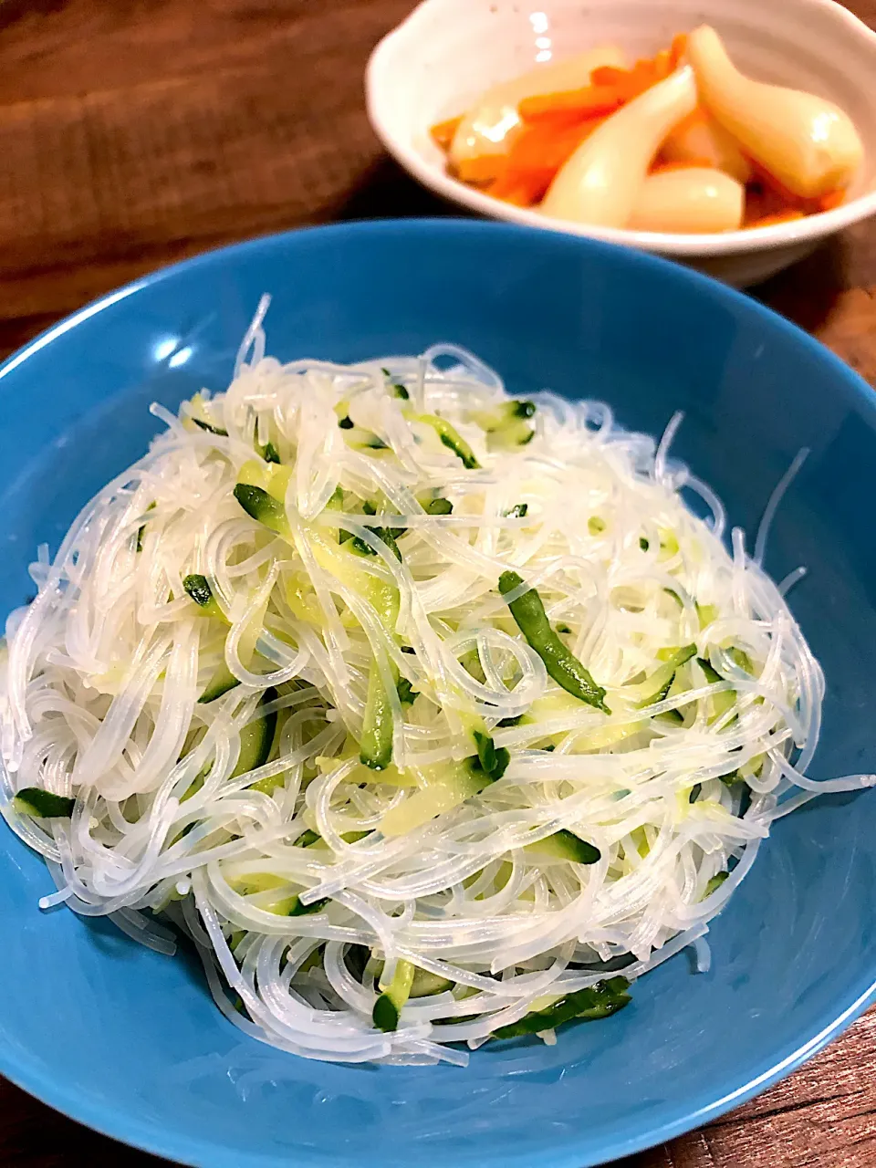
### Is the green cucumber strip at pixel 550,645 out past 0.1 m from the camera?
Yes.

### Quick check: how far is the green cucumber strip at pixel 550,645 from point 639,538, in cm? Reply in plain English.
The distance of the green cucumber strip at pixel 550,645 from point 639,538 is about 4.4 cm.

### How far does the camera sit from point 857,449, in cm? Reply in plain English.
Point 857,449 appears at a camera distance of 29.1 cm.

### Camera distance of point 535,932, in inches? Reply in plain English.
Point 535,932 appears at a camera distance of 10.4 in.

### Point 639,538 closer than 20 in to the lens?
Yes.

